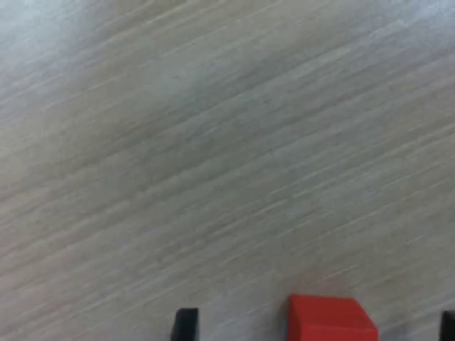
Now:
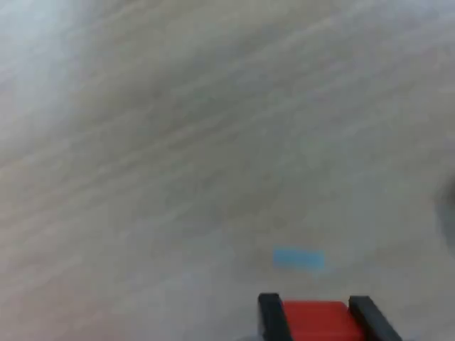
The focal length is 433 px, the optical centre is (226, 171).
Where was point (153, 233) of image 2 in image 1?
[143, 294]
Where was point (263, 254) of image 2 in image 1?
[270, 319]
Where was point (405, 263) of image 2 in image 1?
[434, 330]
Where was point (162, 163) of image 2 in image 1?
[154, 213]
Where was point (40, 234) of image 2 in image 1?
[13, 295]
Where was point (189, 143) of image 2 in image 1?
[185, 191]
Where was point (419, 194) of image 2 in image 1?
[450, 250]
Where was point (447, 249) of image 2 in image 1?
out of view
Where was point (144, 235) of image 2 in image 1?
[133, 296]
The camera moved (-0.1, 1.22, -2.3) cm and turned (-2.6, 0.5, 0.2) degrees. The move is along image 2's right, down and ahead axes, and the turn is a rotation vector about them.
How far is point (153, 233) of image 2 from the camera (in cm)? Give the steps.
Same point in image 1: (143, 294)
Lens distortion: small
With the camera's turn undone = (143, 294) rotated by (2.6, -0.5, -0.2) degrees = (140, 274)
Disparity in y = 274 − 233 = 41 px
Pixels from centre = 274 − 171 = 103 px
Depth = (focal length × move down − pixels from centre × move ahead) / disparity = (433 × 1.22 − 103 × (-2.3)) / 41 = (528.26 − (-236.9)) / 41 = 765.16 / 41 = 18.7 cm
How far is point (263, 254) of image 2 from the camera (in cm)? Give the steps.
Same point in image 1: (270, 319)
Lens distortion: small
With the camera's turn undone = (270, 319) rotated by (2.6, -0.5, -0.2) degrees = (266, 297)
Disparity in y = 297 − 254 = 43 px
Pixels from centre = 297 − 171 = 126 px
Depth = (focal length × move down − pixels from centre × move ahead) / disparity = (433 × 1.22 − 126 × (-2.3)) / 43 = (528.26 − (-289.8)) / 43 = 818.06 / 43 = 19.0 cm
